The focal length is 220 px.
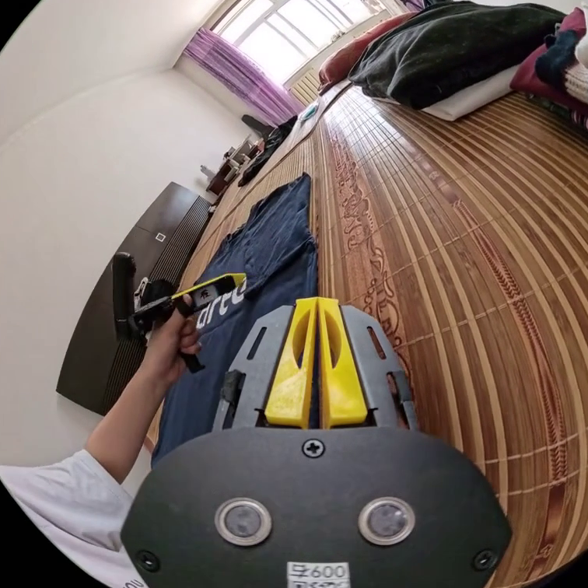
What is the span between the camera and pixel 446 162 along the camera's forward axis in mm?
173

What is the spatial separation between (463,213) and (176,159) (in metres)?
3.14

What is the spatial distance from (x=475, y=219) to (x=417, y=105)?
0.22m

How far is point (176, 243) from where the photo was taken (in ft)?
6.33

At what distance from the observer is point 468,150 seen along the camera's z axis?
15.5cm

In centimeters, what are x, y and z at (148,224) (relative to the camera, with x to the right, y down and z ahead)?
(-141.9, -63.2, 180.2)

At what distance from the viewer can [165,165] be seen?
83.69 inches

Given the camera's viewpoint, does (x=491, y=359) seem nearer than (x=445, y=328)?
Yes

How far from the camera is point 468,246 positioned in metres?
0.13

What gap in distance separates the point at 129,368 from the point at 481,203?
1961 mm

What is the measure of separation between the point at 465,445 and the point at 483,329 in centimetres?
7.3

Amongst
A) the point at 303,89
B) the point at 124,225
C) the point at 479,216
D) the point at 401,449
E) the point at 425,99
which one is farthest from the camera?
the point at 303,89

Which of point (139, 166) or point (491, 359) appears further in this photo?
point (139, 166)

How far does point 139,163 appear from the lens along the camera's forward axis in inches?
73.94

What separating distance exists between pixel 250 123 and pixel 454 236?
4773 mm

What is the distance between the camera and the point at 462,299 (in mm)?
124

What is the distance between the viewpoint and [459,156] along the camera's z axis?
162 millimetres

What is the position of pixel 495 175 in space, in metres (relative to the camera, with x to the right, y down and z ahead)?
(0.180, -0.103, 0.123)

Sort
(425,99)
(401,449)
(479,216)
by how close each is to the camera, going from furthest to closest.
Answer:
(425,99), (479,216), (401,449)

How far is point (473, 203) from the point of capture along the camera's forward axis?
0.446ft

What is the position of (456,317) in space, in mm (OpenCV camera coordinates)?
(110, 19, 124)

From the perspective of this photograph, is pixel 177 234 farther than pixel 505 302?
Yes

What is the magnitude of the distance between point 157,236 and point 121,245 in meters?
0.36
